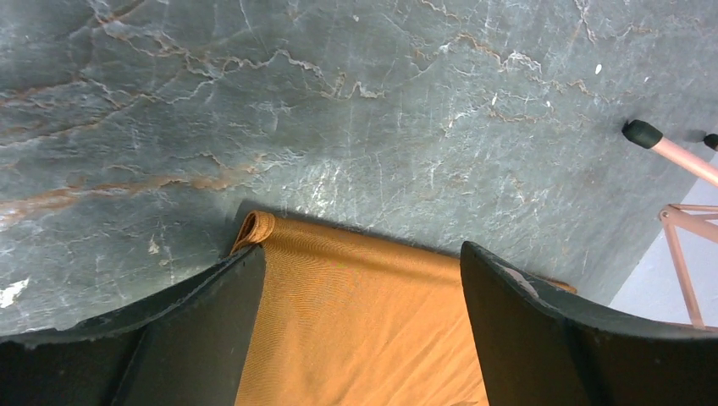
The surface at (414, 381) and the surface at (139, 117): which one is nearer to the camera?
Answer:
The surface at (139, 117)
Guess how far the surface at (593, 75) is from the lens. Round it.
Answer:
Approx. 0.25 m
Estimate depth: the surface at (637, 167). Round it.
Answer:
Approx. 0.41 m
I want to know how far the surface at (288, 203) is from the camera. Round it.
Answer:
Approx. 0.15 m
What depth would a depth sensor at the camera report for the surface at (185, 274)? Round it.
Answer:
Approx. 0.14 m
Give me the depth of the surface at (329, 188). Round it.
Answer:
Approx. 0.16 m
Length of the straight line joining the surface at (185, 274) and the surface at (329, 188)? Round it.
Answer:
Approx. 0.07 m
